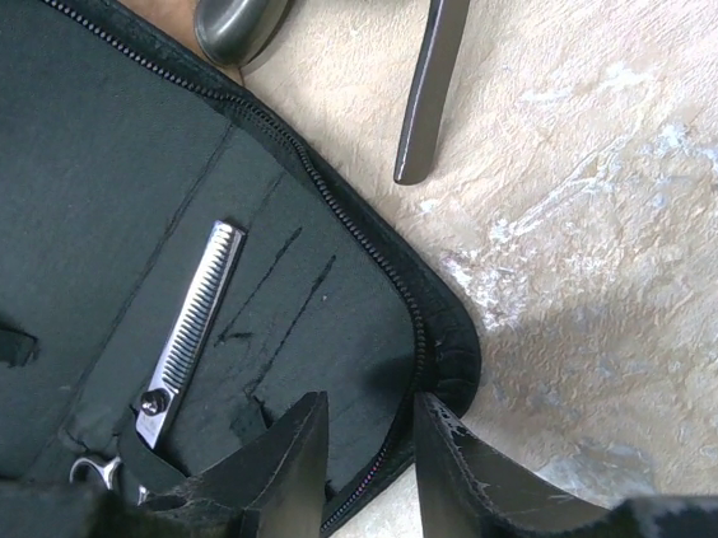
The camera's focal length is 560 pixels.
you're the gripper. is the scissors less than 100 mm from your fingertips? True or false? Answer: true
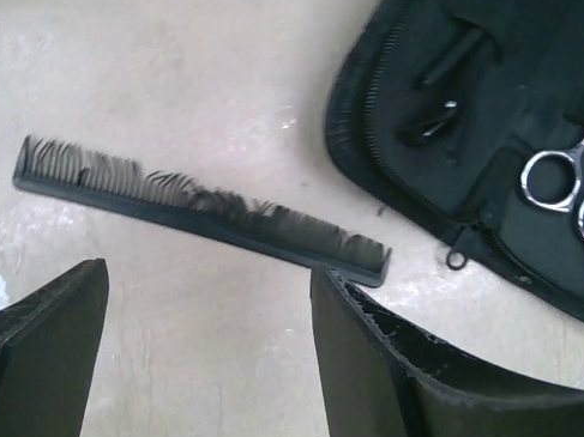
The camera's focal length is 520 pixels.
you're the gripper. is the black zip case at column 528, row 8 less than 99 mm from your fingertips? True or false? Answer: false
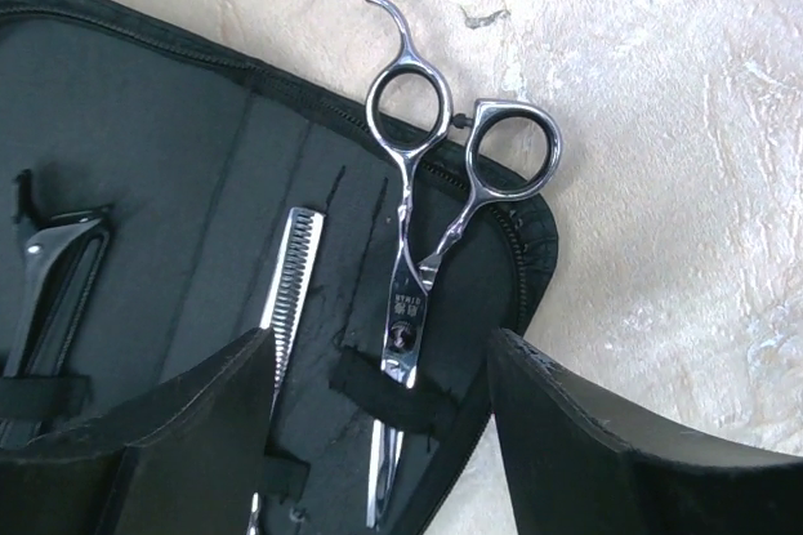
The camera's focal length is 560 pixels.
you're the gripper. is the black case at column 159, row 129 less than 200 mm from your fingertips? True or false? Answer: true
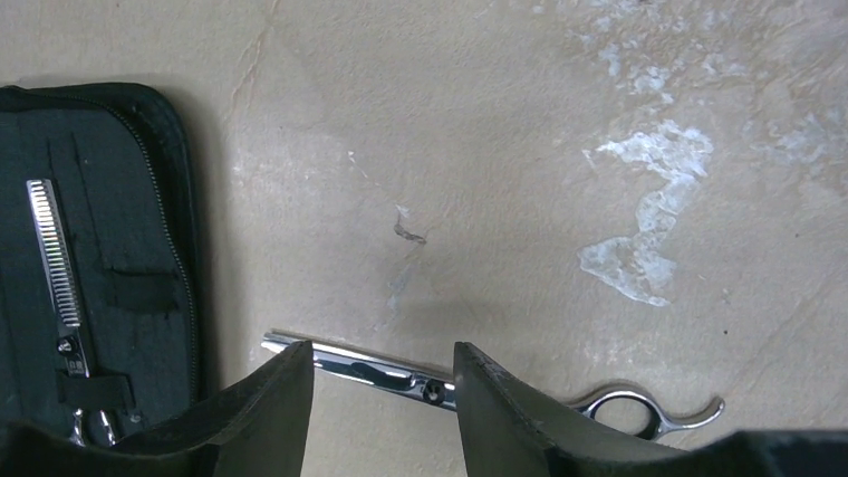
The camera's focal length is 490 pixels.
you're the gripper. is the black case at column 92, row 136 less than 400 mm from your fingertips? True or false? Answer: true
